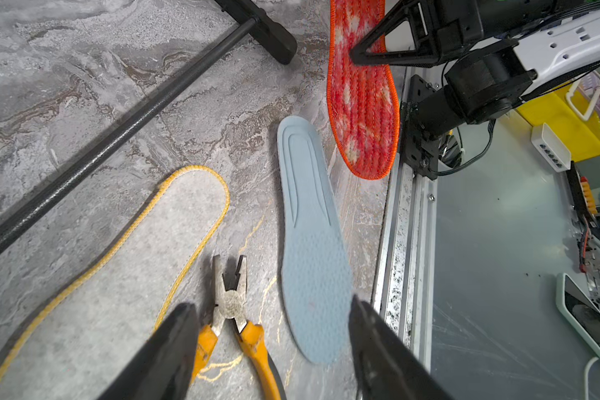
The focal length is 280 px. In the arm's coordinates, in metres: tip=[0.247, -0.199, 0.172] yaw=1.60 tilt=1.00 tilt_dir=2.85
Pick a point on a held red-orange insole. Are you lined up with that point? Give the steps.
Held red-orange insole: pixel (362, 76)
Going straight down, the gripper lands at: (188, 312)
Error right in the picture ≈ 0.130 m
Error up in the picture ≈ 0.202 m
Picture right, in the arm's axes = (cos(yaw), sin(yaw)) = (cos(1.60), sin(1.60)) = (-0.029, 1.000)
Picture up, in the arm's axes = (-sin(yaw), cos(yaw)) = (-1.000, -0.029)
Move = error right × picture right + error up × picture up = 0.130 × (-0.029, 1.000) + 0.202 × (-1.000, -0.029) = (-0.206, 0.124) m
Target = tip + move = (0.247, -0.199) + (-0.206, 0.124) = (0.041, -0.075) m
Distance to move = √((-0.206)² + 0.124²) = 0.240 m
Lined up (within 0.02 m)? 0.240 ≥ 0.02, so no
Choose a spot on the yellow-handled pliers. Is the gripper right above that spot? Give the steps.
Yellow-handled pliers: pixel (229, 301)
Going straight down, the gripper lands at: (188, 312)
Error right in the picture ≈ 0.030 m
Error up in the picture ≈ 0.007 m
Picture right, in the arm's axes = (cos(yaw), sin(yaw)) = (cos(1.60), sin(1.60)) = (-0.029, 1.000)
Picture up, in the arm's axes = (-sin(yaw), cos(yaw)) = (-1.000, -0.029)
Move = error right × picture right + error up × picture up = 0.030 × (-0.029, 1.000) + 0.007 × (-1.000, -0.029) = (-0.008, 0.030) m
Target = tip + move = (0.247, -0.199) + (-0.008, 0.030) = (0.239, -0.169) m
Distance to move = √((-0.008)² + 0.030²) = 0.031 m
Lined up (within 0.02 m)? 0.031 ≥ 0.02, so no
